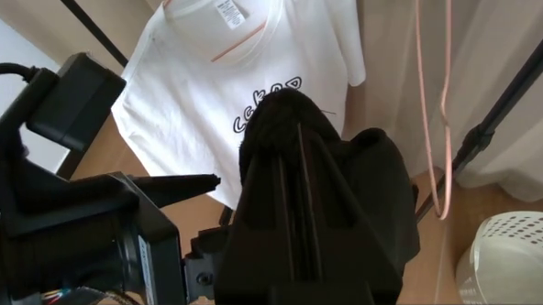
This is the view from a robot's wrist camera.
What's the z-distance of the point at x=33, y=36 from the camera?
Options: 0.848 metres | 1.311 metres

1.311 metres

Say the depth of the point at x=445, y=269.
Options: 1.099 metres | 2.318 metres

1.099 metres

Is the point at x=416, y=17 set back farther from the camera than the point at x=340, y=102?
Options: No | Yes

No

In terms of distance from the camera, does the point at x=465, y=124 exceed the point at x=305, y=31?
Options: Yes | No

Yes

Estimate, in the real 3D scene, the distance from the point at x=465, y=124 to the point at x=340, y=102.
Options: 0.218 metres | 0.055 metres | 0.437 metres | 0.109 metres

0.437 metres

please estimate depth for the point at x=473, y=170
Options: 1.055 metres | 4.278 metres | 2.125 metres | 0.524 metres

1.055 metres

